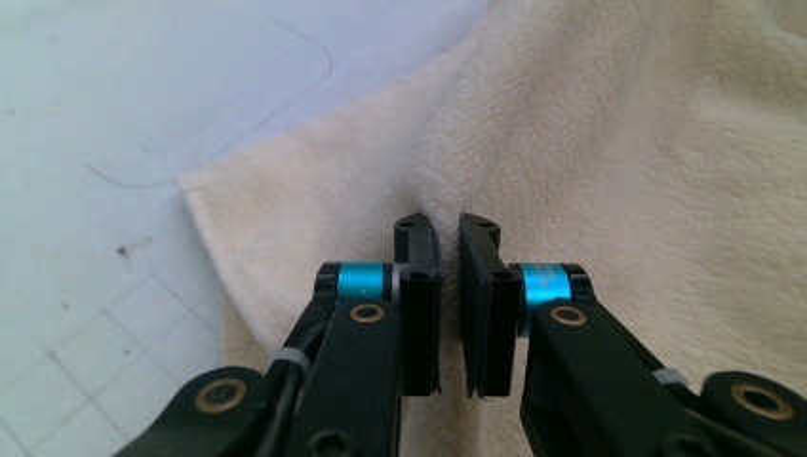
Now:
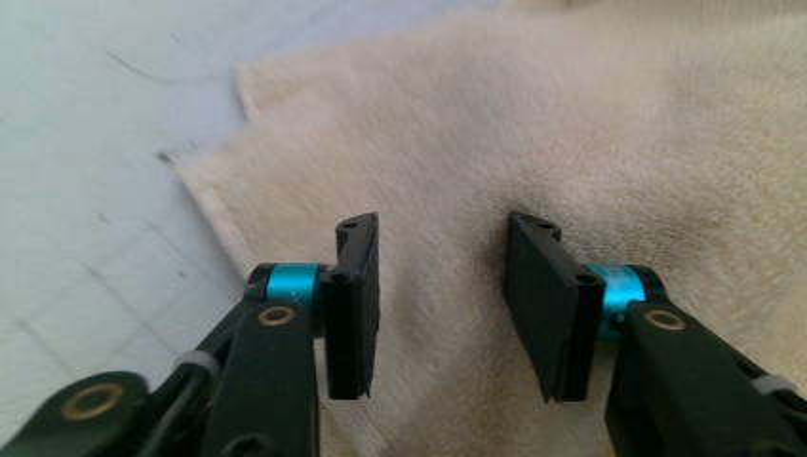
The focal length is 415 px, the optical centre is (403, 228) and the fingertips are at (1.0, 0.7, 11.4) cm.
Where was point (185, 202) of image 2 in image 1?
[136, 288]
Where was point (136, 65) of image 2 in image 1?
[108, 174]
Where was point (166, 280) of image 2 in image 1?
[112, 358]
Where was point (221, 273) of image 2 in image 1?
[161, 348]
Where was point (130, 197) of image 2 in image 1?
[90, 286]
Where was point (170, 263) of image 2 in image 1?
[117, 343]
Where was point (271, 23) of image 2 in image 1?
[225, 131]
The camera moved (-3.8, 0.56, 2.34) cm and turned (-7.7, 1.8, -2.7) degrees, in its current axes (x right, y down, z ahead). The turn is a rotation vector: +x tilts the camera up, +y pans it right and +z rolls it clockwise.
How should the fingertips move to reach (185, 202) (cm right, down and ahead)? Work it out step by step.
In image 1: (136, 288)
Lens distortion: small
Without the rotation = (136, 288) rotated by (7.7, -1.8, 2.7) degrees = (118, 219)
Shift in x = 118 - 185 = -67 px
Pixels from centre = 118 - 403 = -285 px
Depth = (focal length * move right - pixels from centre * move ahead) / shift = (415 * (-3.8) - (-285) * 2.34) / (-67) = (-1577 - (-666.9)) / (-67) = -910.1 / (-67) = 13.6 cm
Right of the camera = (x - centre x) * depth / focal length = (185 - 403) * 13.6 / 415 = -7.1 cm
Down from the camera = (y - centre y) * depth / focal length = (202 - 228) * 13.6 / 415 = -0.9 cm
Offset = (right, down, depth) - fingertips = (-7.1, -0.9, 13.6) - (1.0, 0.7, 11.4) = (-8.1, -1.6, 2.2) cm
Between the fingers? no
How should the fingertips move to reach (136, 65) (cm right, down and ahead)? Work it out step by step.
In image 1: (108, 174)
Lens distortion: small
Without the rotation = (108, 174) rotated by (7.7, -1.8, 2.7) degrees = (83, 99)
Shift in x = 83 - 136 = -53 px
Pixels from centre = 83 - 403 = -320 px
Depth = (focal length * move right - pixels from centre * move ahead) / shift = (415 * (-3.8) - (-320) * 2.34) / (-53) = (-1577 - (-748.8)) / (-53) = -828.2 / (-53) = 15.6 cm
Right of the camera ~ -10.2 cm
Down from the camera ~ -6.2 cm
Offset = (right, down, depth) - fingertips = (-10.2, -6.2, 15.6) - (1.0, 0.7, 11.4) = (-11.2, -6.9, 4.2) cm
Between the fingers? no
